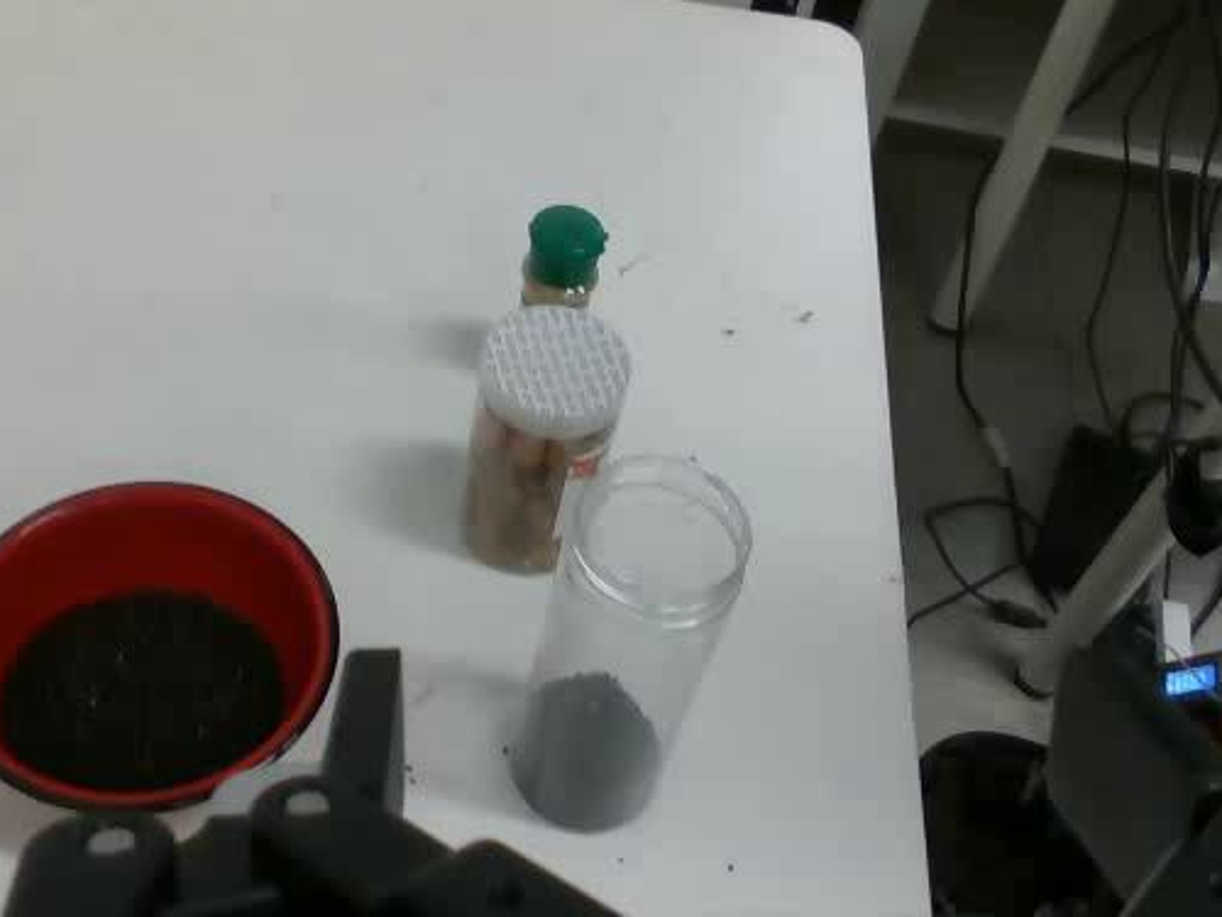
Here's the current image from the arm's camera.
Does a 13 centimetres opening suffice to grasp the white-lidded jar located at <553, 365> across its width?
Yes

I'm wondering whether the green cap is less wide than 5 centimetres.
Yes

